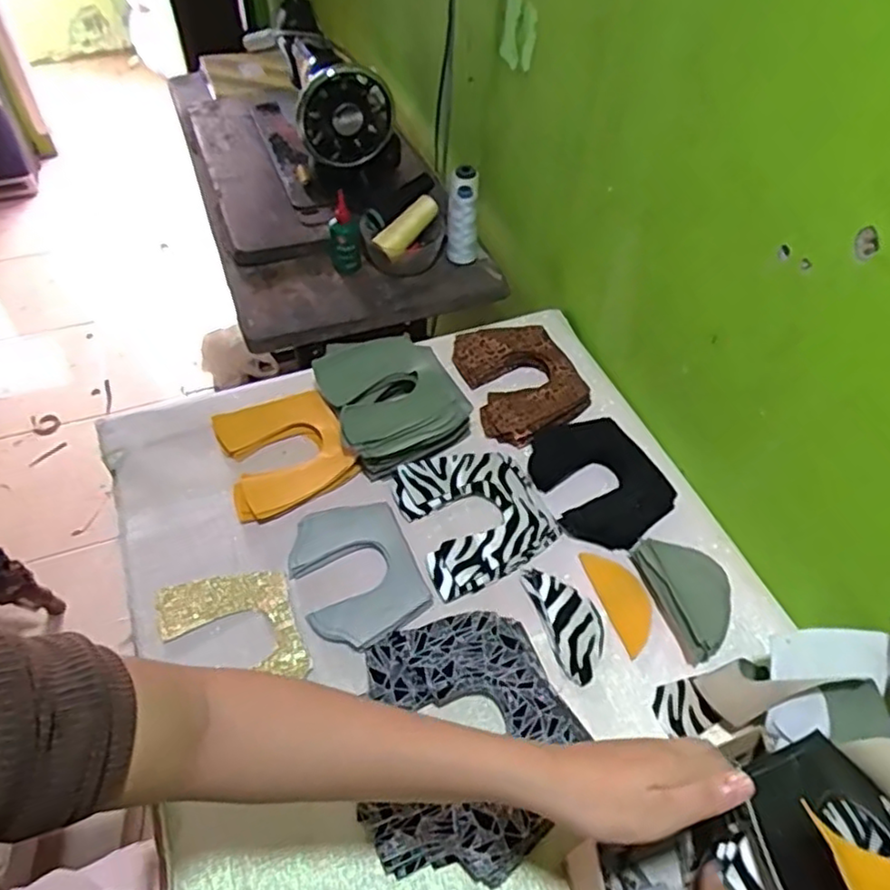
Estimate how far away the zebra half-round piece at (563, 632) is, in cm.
65.2
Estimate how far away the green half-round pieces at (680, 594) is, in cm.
65.8
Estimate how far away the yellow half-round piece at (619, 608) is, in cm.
67.2
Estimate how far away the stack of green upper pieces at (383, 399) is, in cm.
78.5
